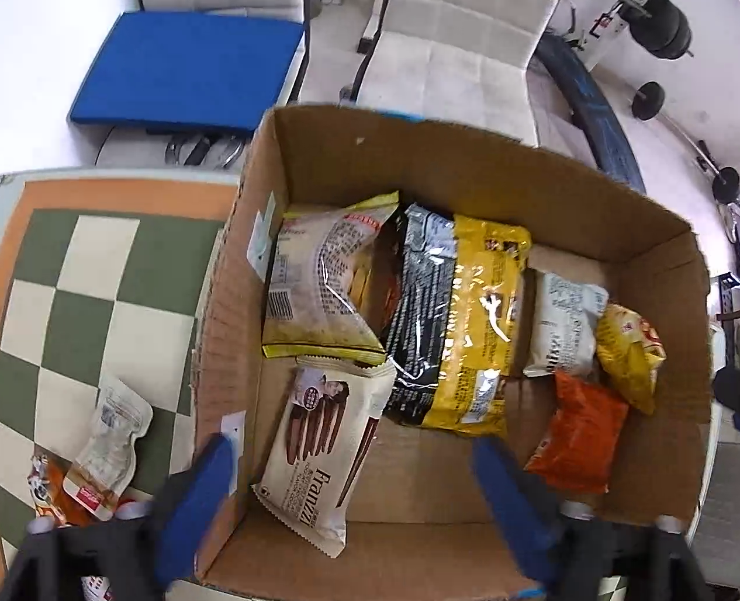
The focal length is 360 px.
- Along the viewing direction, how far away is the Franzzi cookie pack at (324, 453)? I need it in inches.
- 7.3 inches
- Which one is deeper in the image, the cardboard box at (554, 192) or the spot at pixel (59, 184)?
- the spot at pixel (59, 184)
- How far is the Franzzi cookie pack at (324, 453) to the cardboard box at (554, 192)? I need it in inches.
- 8.6 inches
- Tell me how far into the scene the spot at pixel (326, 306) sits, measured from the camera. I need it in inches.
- 7.6 inches
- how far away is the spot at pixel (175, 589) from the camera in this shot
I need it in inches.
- 7.4 inches
